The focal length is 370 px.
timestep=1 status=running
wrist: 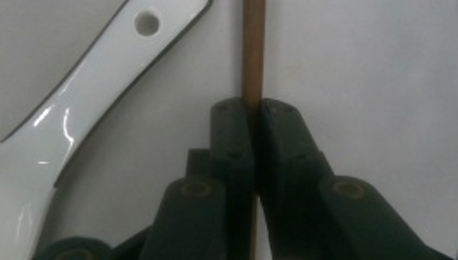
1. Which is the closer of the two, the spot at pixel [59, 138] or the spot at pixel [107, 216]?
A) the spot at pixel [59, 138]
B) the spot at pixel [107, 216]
A
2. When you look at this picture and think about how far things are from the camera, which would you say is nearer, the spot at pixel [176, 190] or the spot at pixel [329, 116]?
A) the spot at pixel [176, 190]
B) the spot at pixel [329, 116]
A
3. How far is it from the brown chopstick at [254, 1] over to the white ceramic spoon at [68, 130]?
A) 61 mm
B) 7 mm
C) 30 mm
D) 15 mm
A
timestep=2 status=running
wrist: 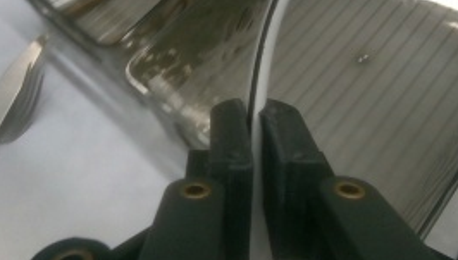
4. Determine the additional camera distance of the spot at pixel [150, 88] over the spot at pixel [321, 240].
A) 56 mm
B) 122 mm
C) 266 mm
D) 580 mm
B
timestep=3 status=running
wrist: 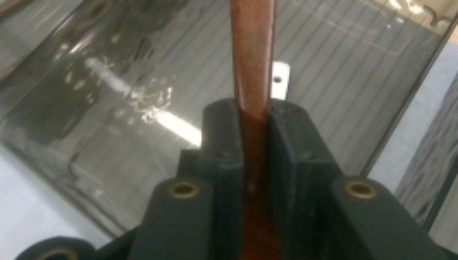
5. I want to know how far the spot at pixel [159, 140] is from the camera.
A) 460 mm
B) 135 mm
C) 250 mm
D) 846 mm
C
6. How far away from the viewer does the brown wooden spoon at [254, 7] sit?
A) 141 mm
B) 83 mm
B
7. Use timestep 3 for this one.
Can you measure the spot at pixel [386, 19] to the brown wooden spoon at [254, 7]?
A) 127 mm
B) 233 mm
B
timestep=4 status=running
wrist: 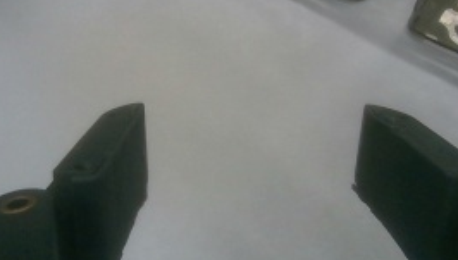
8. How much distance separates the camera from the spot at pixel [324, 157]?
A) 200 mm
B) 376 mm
A
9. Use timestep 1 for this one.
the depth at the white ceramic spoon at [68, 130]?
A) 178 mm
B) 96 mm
B
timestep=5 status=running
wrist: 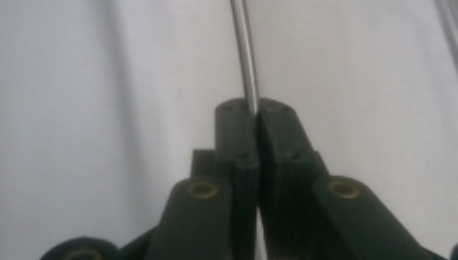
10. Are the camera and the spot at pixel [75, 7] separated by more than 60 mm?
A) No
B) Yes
B
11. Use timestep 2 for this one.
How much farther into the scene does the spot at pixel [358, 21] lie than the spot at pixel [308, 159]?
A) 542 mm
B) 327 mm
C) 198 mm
C
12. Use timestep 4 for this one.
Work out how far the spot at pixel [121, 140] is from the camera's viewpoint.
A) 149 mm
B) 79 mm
B
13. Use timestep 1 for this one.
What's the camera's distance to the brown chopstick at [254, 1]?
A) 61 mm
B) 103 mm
B
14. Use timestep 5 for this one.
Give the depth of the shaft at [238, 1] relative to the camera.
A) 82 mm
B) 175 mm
B
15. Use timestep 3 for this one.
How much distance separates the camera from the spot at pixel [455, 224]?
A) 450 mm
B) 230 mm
B
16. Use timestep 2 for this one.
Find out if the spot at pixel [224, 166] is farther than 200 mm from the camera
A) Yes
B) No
B
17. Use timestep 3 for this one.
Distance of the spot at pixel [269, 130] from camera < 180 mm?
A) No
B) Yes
B
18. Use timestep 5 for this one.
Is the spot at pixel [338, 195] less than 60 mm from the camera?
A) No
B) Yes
A
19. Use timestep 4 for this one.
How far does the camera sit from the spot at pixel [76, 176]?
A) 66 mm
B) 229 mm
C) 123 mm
A
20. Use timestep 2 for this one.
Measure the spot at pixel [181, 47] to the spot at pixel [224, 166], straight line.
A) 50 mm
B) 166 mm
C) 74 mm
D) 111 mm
B
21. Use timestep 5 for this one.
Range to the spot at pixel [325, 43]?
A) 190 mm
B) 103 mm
A
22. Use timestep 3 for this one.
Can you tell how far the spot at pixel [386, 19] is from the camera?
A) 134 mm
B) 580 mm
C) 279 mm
C
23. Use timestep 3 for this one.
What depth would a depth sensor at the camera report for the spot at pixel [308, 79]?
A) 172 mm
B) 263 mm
B
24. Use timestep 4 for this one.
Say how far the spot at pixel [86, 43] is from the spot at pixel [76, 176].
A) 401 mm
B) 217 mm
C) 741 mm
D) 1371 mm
B
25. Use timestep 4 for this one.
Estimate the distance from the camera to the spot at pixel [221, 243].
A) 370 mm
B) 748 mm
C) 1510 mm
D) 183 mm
D
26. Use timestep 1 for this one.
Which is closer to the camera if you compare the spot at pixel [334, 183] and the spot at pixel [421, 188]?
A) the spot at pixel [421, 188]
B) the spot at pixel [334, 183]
B
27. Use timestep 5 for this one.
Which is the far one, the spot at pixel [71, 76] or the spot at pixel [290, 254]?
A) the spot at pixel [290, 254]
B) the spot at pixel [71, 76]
B
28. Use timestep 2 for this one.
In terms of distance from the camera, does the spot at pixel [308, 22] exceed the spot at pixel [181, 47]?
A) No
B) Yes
B
